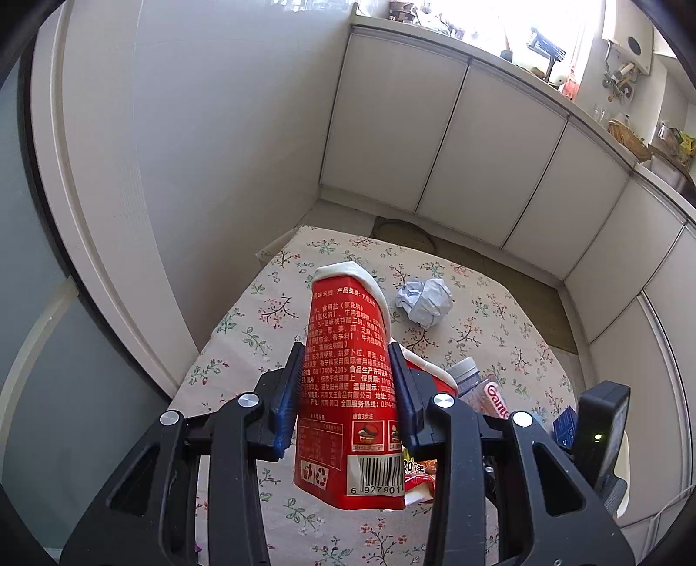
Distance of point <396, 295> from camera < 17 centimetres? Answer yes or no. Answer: no
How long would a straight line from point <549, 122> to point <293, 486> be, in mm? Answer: 1127 millimetres
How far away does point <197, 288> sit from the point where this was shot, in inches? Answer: 18.1 inches
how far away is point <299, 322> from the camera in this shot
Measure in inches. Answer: 13.9 inches
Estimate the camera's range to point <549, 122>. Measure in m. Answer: 0.592 metres
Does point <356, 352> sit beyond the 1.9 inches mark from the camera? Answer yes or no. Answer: yes
